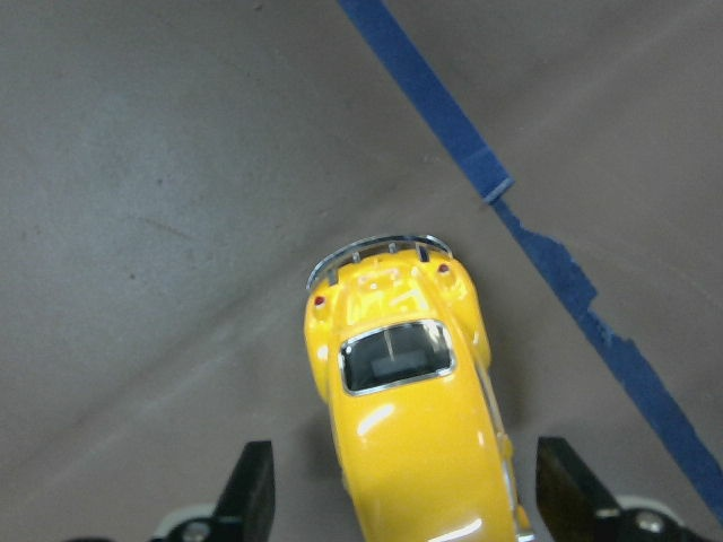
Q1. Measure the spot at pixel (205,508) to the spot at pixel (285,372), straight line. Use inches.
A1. Around 2.1 in

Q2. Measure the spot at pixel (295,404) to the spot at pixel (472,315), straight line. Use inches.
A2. Around 2.6 in

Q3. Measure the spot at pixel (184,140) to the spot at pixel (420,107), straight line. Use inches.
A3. Around 2.8 in

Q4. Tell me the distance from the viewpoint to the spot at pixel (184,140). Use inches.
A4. Around 6.2 in

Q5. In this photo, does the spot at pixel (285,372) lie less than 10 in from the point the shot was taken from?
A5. Yes

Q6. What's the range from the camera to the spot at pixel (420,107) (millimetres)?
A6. Around 151 mm

